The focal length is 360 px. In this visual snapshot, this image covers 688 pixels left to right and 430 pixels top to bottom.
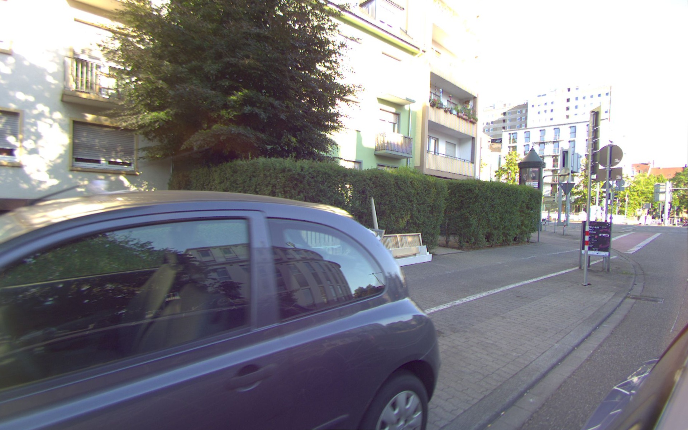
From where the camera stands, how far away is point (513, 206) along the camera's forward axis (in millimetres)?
13950

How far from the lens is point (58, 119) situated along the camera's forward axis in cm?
1062

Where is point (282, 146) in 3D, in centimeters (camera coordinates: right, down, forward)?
(-174, -191, 1094)

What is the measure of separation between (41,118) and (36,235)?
12411 mm

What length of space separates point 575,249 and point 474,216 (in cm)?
465

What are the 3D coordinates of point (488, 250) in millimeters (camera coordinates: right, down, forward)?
(5003, 1284, 11937)

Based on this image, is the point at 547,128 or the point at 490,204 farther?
the point at 547,128

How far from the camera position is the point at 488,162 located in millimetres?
69815

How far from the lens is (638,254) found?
1250cm

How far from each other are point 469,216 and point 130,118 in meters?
10.5

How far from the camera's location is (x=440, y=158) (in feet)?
72.5

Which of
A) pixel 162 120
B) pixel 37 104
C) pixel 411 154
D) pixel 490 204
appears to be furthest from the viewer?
pixel 411 154

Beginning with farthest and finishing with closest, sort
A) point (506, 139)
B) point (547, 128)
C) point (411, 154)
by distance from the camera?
1. point (506, 139)
2. point (547, 128)
3. point (411, 154)

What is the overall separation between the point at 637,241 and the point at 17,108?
81.2 ft

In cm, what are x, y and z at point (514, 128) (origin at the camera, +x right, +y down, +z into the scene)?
(3812, -1741, 7761)

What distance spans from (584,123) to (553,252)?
71.4 m

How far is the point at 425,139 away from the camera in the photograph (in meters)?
20.8

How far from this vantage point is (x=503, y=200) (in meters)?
13.3

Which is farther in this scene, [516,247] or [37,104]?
[516,247]

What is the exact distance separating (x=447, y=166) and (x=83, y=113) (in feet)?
61.8

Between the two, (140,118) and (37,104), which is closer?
(140,118)

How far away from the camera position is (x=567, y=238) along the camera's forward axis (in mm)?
17238

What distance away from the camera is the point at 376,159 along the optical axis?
63.3ft
